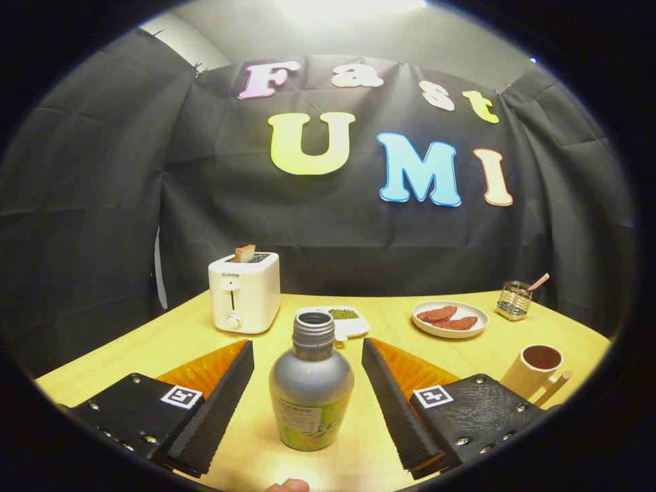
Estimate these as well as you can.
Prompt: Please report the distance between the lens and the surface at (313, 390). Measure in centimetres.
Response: 10.4 cm.

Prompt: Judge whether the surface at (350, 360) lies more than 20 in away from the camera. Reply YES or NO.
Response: NO.

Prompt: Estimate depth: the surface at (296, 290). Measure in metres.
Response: 0.721 m.

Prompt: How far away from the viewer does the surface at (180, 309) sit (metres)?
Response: 0.452 m.

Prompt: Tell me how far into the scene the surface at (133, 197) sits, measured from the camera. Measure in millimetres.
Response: 534 mm.

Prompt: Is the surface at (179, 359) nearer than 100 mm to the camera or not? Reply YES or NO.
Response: NO.

